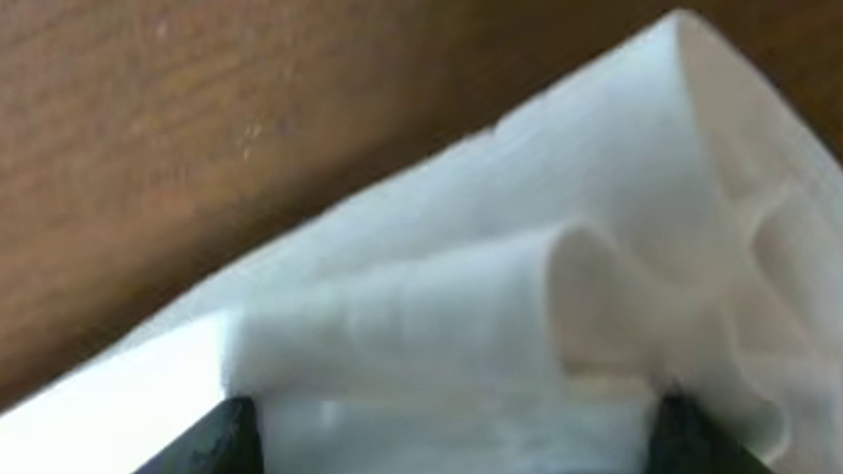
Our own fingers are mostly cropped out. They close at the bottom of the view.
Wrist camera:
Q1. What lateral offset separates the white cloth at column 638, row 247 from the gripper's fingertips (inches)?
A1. Right: 0.8 inches

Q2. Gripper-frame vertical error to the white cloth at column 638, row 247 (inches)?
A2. Up: 0.9 inches

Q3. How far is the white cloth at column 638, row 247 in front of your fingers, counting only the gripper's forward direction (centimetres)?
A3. 1.1 centimetres

